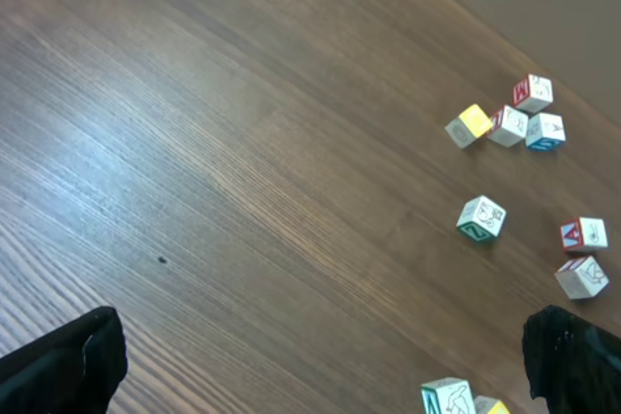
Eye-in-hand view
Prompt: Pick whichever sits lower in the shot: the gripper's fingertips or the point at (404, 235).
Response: the gripper's fingertips

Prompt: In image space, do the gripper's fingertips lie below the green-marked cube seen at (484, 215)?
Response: yes

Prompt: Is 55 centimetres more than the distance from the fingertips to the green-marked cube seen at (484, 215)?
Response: yes

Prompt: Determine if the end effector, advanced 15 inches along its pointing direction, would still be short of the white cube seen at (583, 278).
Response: no

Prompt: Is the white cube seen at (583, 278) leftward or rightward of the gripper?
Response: right

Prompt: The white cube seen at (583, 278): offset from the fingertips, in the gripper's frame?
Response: right by 24.5 centimetres, down by 19.5 centimetres, forward by 25.7 centimetres

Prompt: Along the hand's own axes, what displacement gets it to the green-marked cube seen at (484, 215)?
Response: right by 14.4 centimetres, down by 13.6 centimetres, forward by 27.7 centimetres

